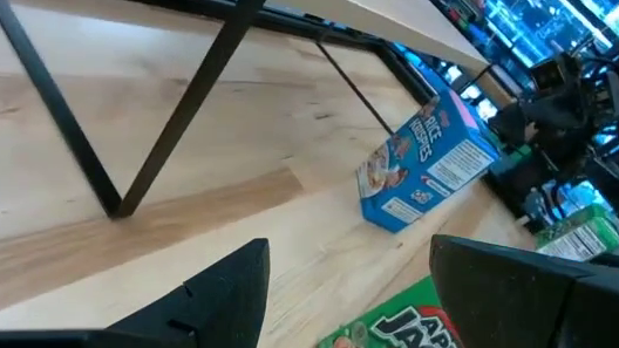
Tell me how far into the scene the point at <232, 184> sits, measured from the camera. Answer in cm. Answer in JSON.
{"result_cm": 27.5}

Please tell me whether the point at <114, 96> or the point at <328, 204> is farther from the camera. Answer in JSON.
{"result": "point at <328, 204>"}

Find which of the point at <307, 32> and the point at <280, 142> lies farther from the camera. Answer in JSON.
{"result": "point at <307, 32>"}

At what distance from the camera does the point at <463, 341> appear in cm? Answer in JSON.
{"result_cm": 8.7}

